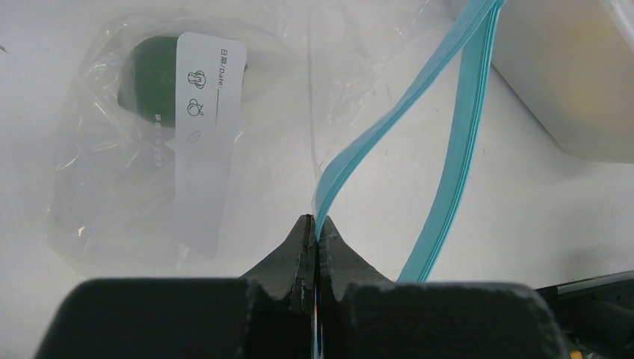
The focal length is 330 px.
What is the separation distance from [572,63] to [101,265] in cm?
42.3

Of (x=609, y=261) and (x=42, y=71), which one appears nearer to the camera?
(x=42, y=71)

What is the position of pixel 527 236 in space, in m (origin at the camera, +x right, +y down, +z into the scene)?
(0.235, 0.061, 0.367)

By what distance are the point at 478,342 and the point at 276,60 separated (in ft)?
0.991

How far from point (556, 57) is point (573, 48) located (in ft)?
0.068

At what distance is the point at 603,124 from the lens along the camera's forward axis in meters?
0.286

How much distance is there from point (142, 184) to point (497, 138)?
35.6 centimetres

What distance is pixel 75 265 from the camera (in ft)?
0.887

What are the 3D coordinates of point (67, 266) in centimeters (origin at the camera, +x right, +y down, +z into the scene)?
(-21.1, 6.9, 26.9)

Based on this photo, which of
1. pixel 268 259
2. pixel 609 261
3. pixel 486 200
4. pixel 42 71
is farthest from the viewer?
pixel 609 261

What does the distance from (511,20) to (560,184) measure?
208 millimetres

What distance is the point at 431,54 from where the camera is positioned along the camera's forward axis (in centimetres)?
33.0

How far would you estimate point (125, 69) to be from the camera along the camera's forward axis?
0.267 metres

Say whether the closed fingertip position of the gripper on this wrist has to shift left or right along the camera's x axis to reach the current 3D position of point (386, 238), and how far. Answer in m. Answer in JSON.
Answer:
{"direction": "right", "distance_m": 0.067}

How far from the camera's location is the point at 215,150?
0.290 m

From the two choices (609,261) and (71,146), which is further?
(609,261)

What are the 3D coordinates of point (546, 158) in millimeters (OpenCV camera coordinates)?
(258, -29, 368)

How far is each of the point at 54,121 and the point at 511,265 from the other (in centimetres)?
46.7

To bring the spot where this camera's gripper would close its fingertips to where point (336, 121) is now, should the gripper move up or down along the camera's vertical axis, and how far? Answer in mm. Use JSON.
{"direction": "up", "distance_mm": 78}

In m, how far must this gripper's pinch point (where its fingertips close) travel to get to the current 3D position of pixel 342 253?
0.054

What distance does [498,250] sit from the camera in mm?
359

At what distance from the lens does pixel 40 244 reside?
26.4 centimetres

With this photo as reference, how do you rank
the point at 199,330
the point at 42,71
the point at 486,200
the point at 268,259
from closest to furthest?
the point at 199,330 → the point at 268,259 → the point at 42,71 → the point at 486,200

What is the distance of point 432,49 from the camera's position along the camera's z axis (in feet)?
1.084

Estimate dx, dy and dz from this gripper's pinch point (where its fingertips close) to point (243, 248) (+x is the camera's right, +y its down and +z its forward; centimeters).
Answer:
(-7.0, 4.2, 15.1)

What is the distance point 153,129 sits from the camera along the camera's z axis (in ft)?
0.902
